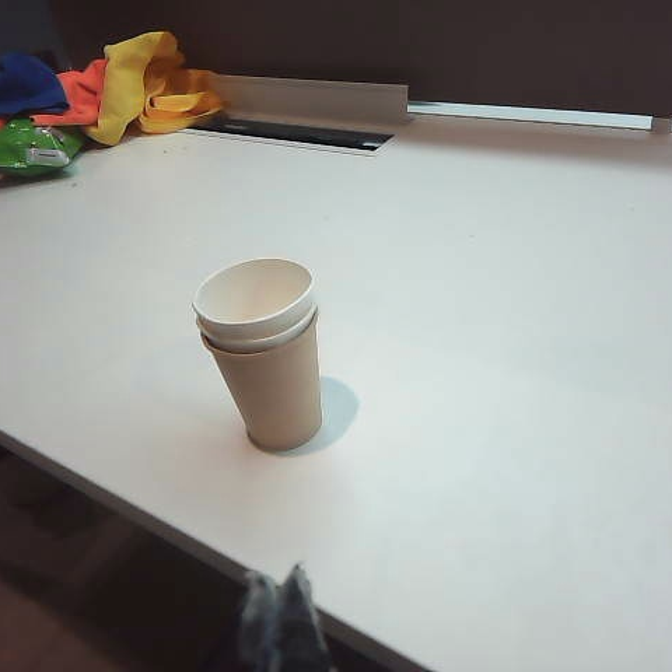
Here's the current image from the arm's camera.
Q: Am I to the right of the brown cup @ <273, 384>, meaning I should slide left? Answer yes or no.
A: yes
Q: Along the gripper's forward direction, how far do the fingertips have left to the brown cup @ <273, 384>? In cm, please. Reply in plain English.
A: Projected onto the approach axis, the distance from the fingertips to the brown cup @ <273, 384> comes to 25.6 centimeters.
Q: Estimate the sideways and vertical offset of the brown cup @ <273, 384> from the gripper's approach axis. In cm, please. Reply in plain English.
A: In the gripper's own frame, pointing the fingers straight at the brown cup @ <273, 384> calls for a shift of 3.7 centimeters left and 15.1 centimeters down.
